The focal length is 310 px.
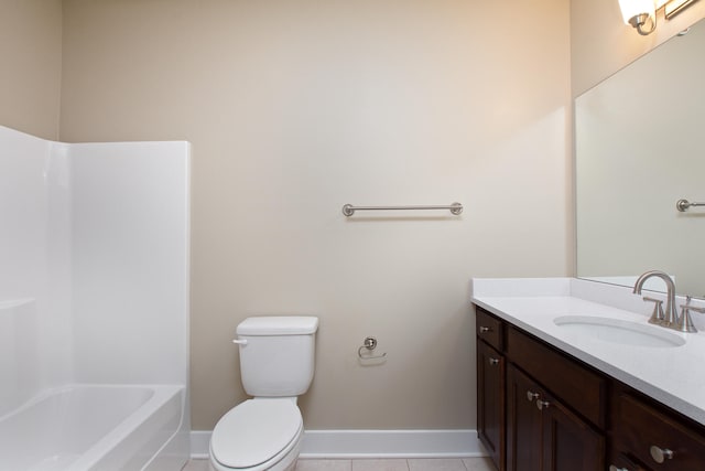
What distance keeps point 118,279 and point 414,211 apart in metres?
1.68

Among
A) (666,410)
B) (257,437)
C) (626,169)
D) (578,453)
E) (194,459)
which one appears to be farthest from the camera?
(194,459)

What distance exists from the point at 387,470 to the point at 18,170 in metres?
2.35

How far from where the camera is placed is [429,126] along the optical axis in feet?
5.61

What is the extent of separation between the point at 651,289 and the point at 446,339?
0.91m

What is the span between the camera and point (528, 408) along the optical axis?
1180 millimetres

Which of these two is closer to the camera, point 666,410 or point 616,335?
point 666,410

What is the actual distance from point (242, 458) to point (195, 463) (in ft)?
2.77

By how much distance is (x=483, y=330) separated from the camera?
1.57 meters

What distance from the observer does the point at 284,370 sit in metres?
1.55

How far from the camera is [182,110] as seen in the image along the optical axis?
1721 mm

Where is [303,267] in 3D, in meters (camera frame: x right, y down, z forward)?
(-0.27, 0.18, 1.71)

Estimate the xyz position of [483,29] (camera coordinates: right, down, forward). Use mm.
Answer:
(720, -1136, 1700)

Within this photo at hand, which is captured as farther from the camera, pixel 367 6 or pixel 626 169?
pixel 367 6

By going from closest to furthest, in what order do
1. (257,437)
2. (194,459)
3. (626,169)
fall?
(257,437) < (626,169) < (194,459)

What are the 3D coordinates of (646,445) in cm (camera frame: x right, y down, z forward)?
(67, 48, 70)

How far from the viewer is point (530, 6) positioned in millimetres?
1696

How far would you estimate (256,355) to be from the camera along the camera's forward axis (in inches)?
61.2

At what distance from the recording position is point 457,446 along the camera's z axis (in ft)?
5.54

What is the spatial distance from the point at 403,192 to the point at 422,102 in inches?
20.1

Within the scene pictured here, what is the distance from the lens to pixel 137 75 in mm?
1730

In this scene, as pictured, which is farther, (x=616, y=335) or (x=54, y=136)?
(x=54, y=136)

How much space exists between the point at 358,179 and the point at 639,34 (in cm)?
138
